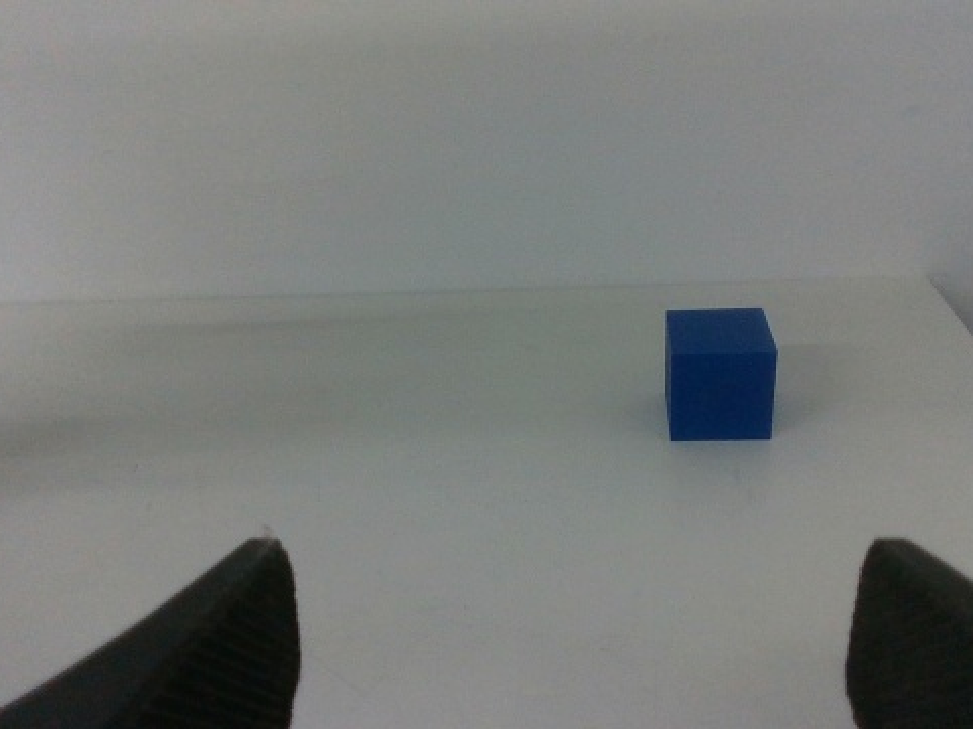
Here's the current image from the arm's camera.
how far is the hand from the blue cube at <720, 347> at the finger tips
About 331 mm from the blue cube at <720, 347>.
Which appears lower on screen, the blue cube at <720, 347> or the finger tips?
The finger tips are lower in the photo.
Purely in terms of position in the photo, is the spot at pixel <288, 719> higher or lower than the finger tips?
In the photo, the spot at pixel <288, 719> appears lower than the finger tips.
